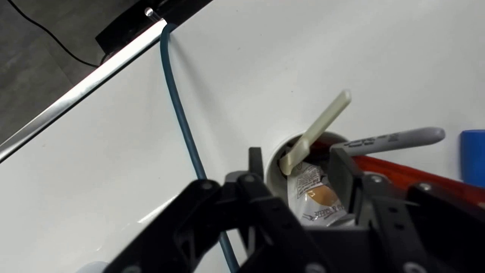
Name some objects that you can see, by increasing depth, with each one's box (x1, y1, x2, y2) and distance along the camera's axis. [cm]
gray marker: [330, 127, 445, 156]; 16.1 cm
white snack packet: [287, 162, 347, 226]; 22.7 cm
black plastic part: [95, 0, 212, 54]; 108.8 cm

